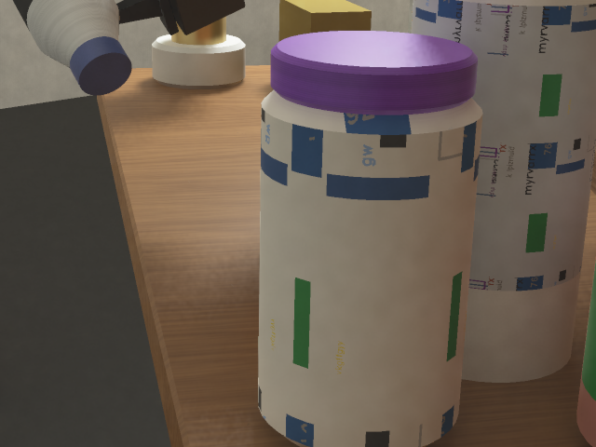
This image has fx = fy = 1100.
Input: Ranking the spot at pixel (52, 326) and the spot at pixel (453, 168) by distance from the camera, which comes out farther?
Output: the spot at pixel (52, 326)
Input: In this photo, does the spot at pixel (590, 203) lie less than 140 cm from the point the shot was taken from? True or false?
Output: true
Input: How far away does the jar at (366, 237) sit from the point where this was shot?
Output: roughly 35 cm
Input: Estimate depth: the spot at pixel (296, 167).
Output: roughly 35 cm
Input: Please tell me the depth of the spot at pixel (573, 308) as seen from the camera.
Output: roughly 45 cm
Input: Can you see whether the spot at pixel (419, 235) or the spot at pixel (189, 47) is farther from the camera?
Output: the spot at pixel (189, 47)
